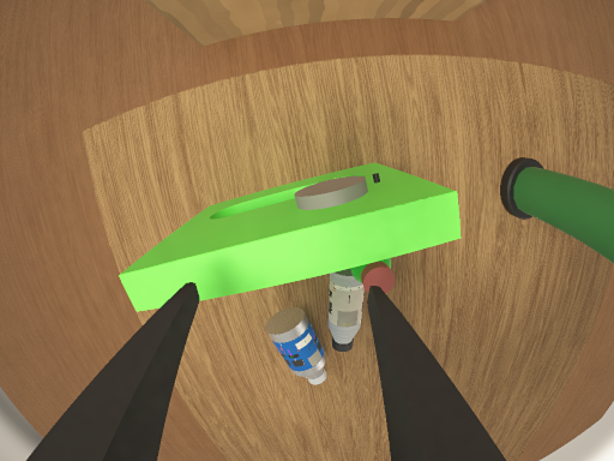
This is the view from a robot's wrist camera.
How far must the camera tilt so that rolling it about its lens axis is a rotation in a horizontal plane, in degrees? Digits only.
18

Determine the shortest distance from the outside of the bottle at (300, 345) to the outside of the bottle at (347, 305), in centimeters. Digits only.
1.3

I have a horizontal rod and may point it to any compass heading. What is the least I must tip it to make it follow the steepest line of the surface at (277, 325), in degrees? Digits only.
90

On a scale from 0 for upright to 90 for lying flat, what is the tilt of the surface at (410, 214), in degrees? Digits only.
90

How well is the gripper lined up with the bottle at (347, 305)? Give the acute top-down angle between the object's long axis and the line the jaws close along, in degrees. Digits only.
89

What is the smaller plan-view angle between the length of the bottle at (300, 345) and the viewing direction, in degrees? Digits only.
22

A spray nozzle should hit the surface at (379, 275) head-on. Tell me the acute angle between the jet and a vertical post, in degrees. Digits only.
1

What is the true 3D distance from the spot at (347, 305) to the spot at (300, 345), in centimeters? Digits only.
8.0

